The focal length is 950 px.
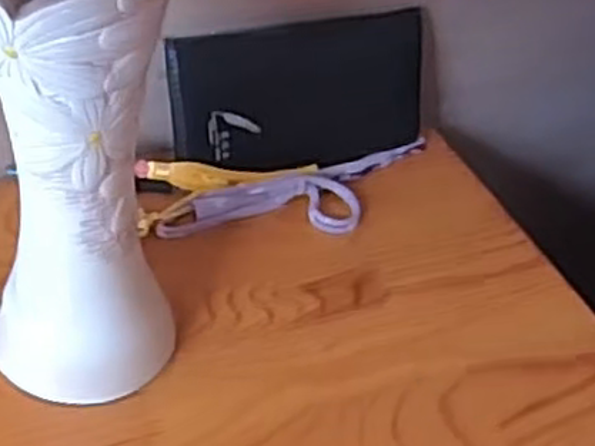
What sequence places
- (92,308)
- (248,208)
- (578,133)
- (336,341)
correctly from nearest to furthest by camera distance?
(92,308) < (336,341) < (248,208) < (578,133)

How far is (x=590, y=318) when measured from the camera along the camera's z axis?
58.8 cm

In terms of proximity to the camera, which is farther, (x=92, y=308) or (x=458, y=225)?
(x=458, y=225)

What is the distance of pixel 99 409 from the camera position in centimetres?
50.0

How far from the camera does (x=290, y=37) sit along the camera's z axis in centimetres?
63.1

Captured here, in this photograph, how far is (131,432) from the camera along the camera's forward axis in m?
0.492

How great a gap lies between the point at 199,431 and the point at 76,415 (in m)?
0.066

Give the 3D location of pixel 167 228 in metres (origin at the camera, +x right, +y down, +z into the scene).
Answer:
(-0.082, 0.004, 0.598)

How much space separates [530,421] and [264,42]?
28.8 cm

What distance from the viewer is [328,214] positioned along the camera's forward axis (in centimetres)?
62.5

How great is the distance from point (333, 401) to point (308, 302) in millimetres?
75

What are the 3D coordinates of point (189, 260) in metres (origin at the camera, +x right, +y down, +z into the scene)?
(-0.067, 0.023, 0.585)

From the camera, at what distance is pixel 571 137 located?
866mm

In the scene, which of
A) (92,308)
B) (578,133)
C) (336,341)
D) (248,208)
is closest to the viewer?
(92,308)

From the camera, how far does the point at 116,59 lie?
38.0 centimetres

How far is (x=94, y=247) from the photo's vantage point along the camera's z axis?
0.457m

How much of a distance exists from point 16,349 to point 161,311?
0.267 ft

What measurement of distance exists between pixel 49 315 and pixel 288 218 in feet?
0.627

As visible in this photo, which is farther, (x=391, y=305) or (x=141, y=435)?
(x=391, y=305)

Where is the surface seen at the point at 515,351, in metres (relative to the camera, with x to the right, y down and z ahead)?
(0.126, 0.074, 0.562)

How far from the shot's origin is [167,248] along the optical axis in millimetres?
588

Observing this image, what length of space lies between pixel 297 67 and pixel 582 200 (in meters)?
0.362
